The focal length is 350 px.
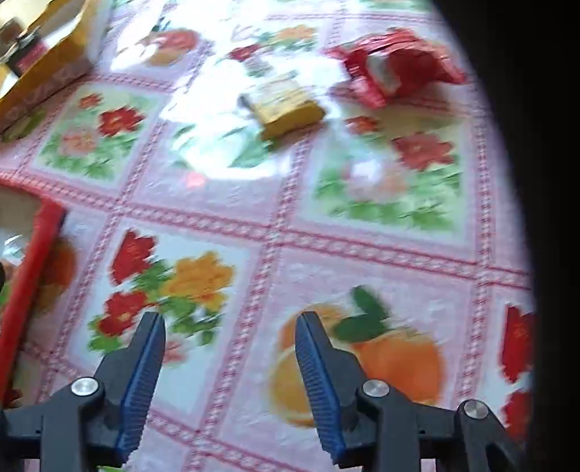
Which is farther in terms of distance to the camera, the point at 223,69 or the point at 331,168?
the point at 223,69

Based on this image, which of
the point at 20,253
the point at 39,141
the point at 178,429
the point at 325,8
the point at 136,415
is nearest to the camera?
the point at 136,415

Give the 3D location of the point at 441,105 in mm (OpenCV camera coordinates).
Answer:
(113, -92, 225)

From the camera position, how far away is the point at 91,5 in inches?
11.03

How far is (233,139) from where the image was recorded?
24.3cm

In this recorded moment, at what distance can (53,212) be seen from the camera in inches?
7.84

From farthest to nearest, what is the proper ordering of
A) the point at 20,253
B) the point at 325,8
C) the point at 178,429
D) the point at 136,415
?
the point at 325,8 > the point at 20,253 > the point at 178,429 > the point at 136,415

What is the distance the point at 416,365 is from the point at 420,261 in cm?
5.4

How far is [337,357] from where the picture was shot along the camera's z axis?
0.319 feet

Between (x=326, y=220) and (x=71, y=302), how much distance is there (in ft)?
0.59

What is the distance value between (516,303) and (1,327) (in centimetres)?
30.7

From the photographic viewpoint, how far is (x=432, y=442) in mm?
69

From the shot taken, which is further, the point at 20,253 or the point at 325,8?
the point at 325,8

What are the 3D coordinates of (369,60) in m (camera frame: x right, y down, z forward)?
(0.056, -0.114, 0.207)

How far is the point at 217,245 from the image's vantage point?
0.684 feet

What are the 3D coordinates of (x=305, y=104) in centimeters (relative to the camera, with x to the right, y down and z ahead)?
(1.2, -8.8, 22.5)

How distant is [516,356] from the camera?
0.484 feet

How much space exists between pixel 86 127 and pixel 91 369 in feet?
0.67

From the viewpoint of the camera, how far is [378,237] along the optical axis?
192 mm

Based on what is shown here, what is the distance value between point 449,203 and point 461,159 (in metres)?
0.04

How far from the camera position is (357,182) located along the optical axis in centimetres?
21.0

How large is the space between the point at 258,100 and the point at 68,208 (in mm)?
170

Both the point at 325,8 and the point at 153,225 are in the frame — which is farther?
the point at 325,8
